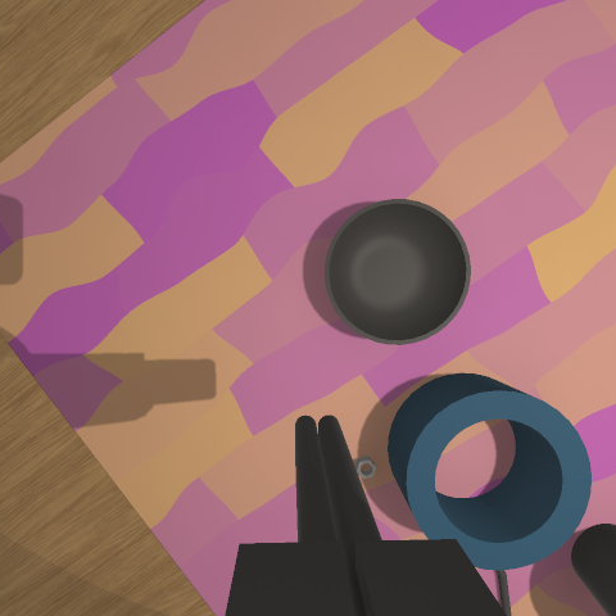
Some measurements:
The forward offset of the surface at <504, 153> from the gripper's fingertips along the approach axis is 118 mm.
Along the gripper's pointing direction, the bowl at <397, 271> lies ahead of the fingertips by 116 mm.
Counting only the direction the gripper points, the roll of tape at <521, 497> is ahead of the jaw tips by 93 mm.
